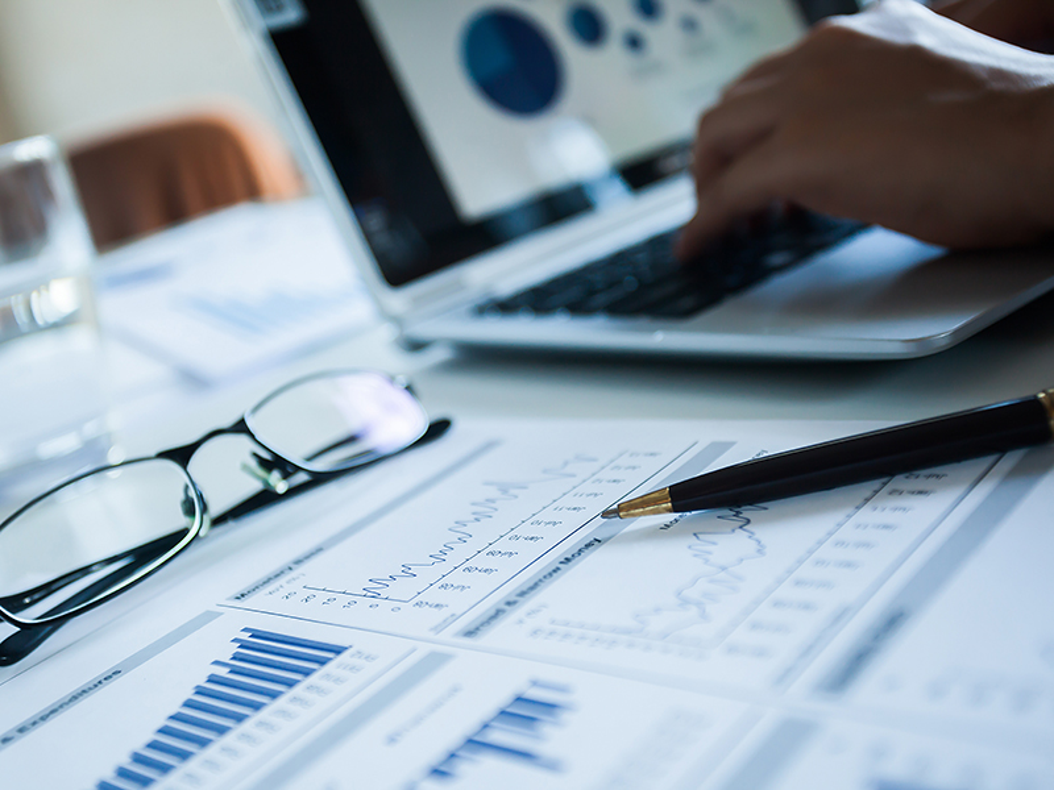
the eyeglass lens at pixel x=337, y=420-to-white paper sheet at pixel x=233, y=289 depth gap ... 19.1 cm
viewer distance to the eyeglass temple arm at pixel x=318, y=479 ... 35.2 cm
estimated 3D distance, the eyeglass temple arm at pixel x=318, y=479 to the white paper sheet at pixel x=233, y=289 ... 25.2 cm
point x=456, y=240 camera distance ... 46.0 cm
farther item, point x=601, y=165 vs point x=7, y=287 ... Point x=601, y=165
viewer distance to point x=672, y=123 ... 53.7 cm
